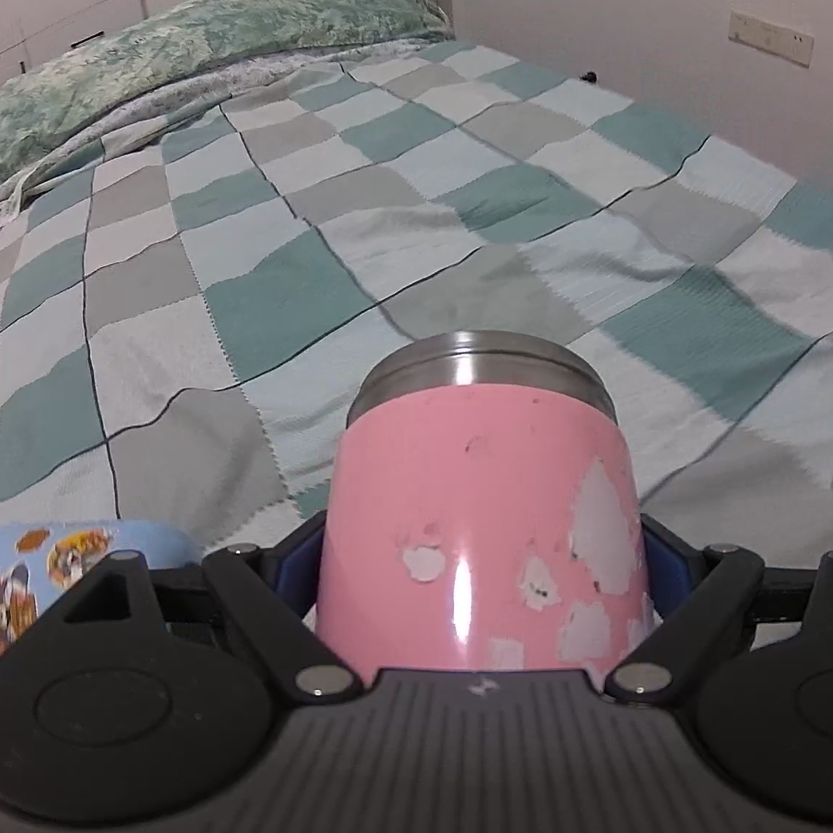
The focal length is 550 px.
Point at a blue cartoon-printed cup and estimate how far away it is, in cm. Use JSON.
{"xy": [52, 572], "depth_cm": 13.9}
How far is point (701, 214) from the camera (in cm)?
40.6
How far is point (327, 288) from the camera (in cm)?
35.9
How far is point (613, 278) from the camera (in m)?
0.36
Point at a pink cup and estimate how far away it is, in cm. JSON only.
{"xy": [474, 521], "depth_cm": 9.9}
